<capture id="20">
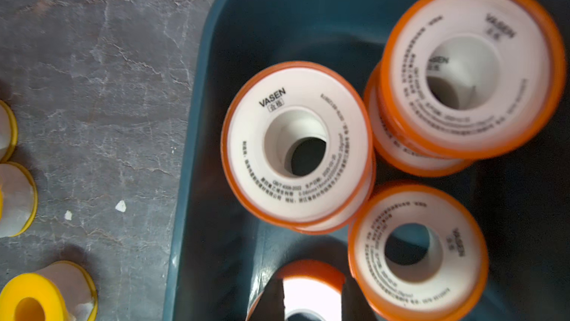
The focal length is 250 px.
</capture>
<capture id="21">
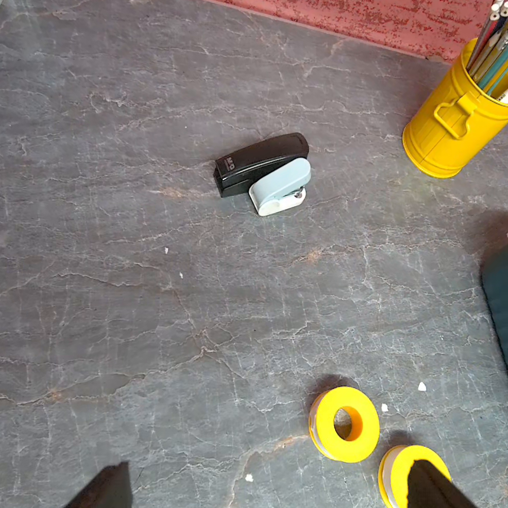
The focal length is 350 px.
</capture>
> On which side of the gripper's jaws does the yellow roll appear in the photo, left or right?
Right.
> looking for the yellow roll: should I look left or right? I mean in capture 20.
Left.
